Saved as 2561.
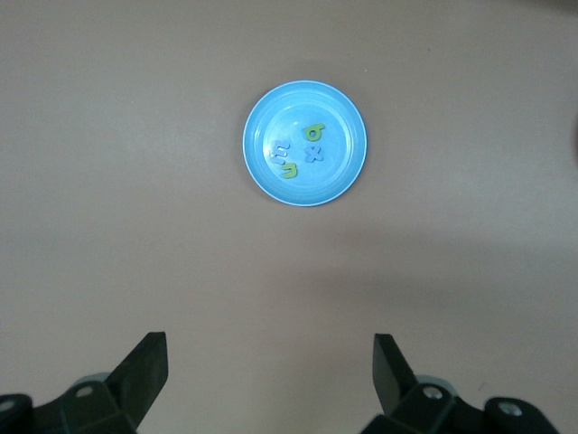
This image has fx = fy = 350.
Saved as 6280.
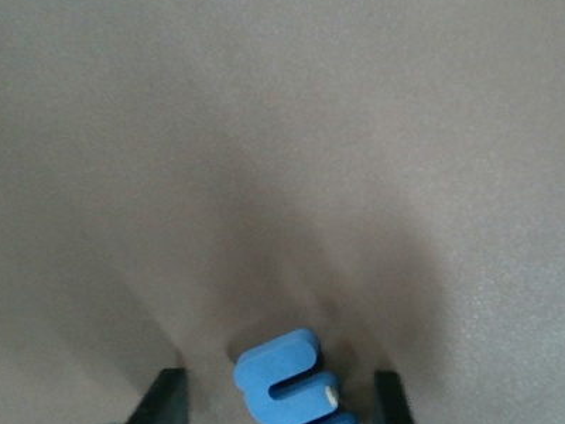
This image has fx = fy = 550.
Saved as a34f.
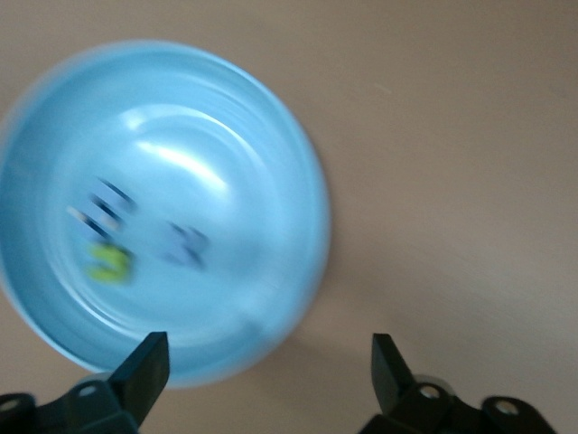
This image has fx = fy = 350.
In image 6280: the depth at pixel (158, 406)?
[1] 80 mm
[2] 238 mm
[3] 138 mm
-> [3] 138 mm
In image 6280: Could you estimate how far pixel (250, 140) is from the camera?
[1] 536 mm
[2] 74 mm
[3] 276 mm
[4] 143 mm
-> [4] 143 mm
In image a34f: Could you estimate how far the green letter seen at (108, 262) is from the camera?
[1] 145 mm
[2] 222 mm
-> [2] 222 mm
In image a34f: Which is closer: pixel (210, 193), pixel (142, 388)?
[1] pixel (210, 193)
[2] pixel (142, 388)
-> [2] pixel (142, 388)
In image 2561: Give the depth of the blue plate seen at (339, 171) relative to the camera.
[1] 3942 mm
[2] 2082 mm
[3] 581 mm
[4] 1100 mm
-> [3] 581 mm
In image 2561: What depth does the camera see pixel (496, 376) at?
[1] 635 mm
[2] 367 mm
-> [1] 635 mm
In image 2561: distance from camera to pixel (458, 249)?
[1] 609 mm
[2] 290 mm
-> [1] 609 mm
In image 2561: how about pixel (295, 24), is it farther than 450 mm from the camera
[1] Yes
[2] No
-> [1] Yes
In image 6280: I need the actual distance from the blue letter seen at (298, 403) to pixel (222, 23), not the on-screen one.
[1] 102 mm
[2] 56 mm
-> [1] 102 mm
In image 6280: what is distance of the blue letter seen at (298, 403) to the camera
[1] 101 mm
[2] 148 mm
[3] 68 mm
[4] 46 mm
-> [2] 148 mm
